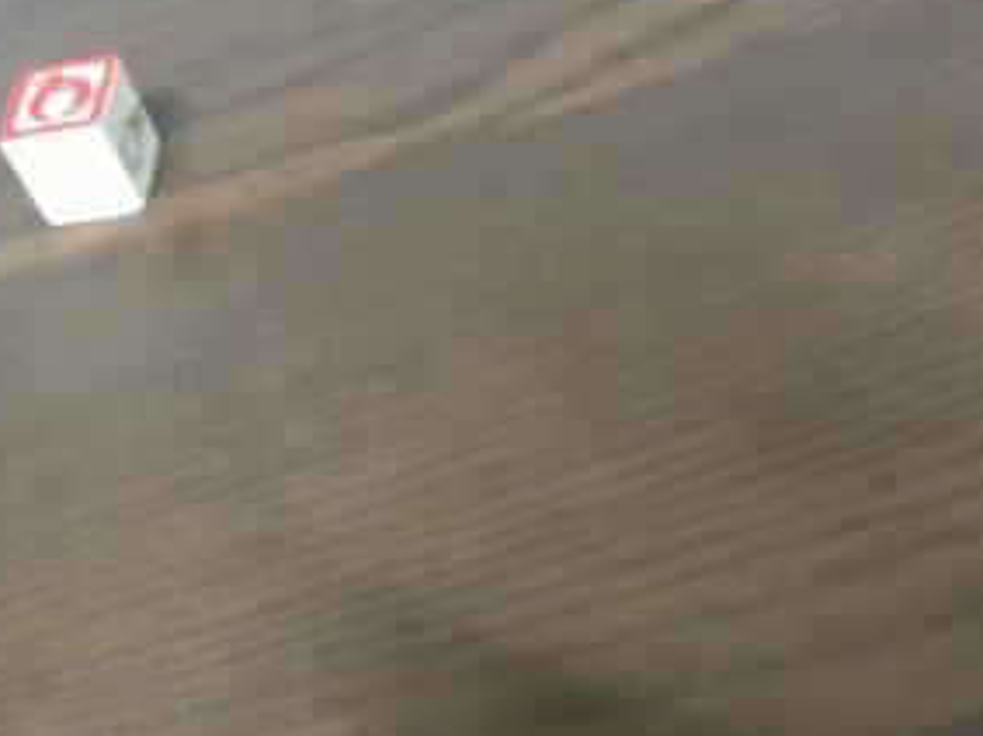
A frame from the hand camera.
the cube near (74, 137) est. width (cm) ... 3.9
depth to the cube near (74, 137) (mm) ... 288
